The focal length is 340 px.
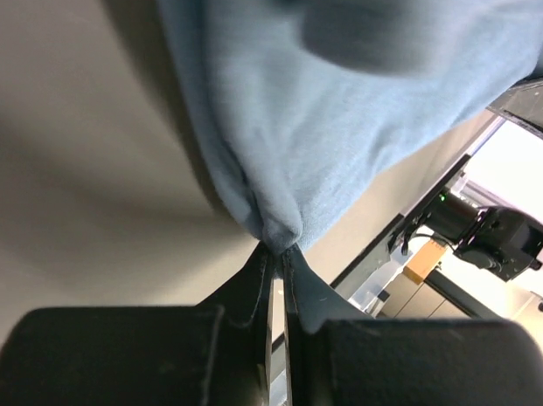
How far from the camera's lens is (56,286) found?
0.090m

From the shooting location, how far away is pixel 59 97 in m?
0.062

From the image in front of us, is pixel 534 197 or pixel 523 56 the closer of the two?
pixel 523 56

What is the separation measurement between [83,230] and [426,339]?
3.23 inches

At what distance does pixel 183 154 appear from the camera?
0.091m

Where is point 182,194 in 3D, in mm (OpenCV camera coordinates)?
(-27, -3, 102)

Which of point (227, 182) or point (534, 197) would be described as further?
point (534, 197)

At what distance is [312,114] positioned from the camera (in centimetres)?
12.4

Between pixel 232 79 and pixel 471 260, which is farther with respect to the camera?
pixel 471 260

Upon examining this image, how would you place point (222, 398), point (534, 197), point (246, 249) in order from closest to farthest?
point (222, 398), point (246, 249), point (534, 197)

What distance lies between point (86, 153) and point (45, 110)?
1.3 cm

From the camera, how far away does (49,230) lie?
0.078 metres

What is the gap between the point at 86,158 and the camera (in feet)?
0.241

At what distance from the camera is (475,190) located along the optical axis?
2.559 ft

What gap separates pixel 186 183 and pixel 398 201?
1.045ft

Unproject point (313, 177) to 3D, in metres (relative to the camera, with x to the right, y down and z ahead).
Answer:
(0.018, -0.011, 0.147)

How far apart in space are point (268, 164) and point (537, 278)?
0.461m

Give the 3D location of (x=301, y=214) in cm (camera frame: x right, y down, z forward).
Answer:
(1.3, 0.5, 14.5)

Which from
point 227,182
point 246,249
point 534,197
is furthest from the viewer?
point 534,197

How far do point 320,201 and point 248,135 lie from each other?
64 mm

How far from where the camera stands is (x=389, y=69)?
128mm

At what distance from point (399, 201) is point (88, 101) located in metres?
0.359

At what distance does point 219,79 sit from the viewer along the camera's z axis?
84 millimetres
